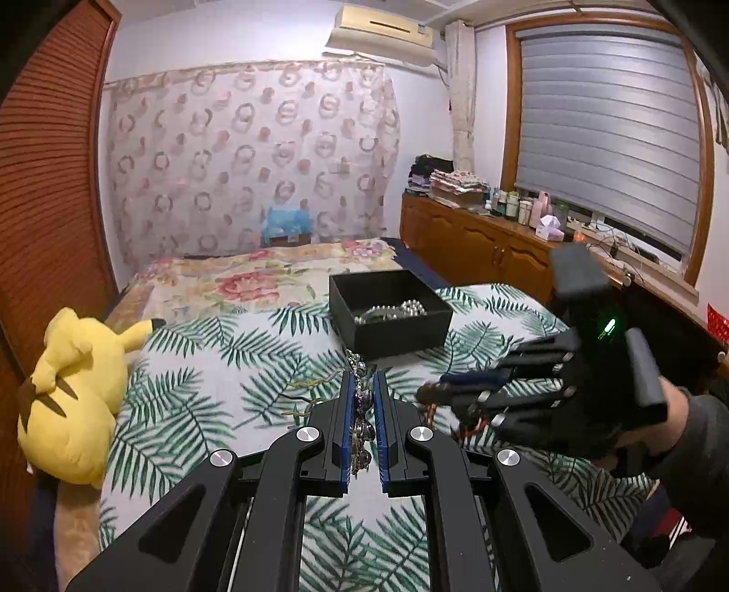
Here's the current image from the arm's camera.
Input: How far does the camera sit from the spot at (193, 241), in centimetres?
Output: about 180.4 cm
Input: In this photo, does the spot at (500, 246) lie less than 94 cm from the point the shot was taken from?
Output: no
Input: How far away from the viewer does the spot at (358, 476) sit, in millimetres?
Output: about 204 mm
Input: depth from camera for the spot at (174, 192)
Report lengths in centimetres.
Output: about 156.8 cm
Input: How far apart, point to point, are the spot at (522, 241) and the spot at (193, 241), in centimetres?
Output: about 221.1 cm
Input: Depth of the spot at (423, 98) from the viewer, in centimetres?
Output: about 188.0 cm
